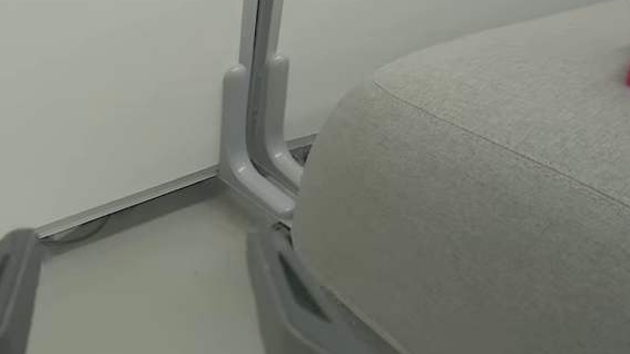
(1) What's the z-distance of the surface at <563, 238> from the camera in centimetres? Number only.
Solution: 42.5
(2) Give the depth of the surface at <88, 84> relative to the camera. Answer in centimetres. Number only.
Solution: 63.3
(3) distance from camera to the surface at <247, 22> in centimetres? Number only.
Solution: 77.1
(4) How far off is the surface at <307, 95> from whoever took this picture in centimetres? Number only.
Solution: 93.5
